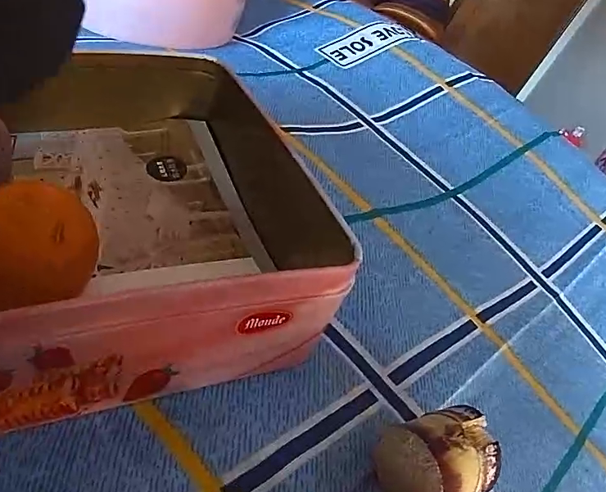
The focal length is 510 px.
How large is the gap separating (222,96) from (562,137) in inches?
10.39

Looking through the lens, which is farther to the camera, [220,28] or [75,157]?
[220,28]

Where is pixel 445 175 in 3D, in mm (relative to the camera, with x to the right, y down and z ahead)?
(93, -50, 326)

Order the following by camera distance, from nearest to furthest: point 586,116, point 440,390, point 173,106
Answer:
point 440,390 < point 173,106 < point 586,116

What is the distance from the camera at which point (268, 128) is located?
20.0cm

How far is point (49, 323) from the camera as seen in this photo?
0.102 meters

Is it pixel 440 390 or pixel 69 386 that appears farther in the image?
pixel 440 390

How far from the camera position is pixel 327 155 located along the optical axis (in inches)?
11.67

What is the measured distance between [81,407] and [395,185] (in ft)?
0.737

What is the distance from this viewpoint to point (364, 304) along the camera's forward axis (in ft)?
0.688

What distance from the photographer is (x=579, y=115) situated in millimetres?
2838

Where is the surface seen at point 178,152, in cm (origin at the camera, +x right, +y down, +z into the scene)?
(-6.0, -4.7, 23.8)

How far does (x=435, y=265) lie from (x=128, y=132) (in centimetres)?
17.0

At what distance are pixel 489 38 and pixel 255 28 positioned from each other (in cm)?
413.4

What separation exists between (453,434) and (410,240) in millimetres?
139

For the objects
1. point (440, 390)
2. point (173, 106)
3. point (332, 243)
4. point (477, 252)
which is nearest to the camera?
point (332, 243)

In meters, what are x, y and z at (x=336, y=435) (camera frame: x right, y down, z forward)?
(0.011, 0.062, 0.157)

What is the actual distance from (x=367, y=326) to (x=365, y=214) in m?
0.079

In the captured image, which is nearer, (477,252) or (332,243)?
(332,243)

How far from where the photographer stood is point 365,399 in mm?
173

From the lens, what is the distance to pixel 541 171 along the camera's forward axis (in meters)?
0.331

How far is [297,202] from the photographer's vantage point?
0.185m

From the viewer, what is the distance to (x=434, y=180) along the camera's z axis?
0.321m
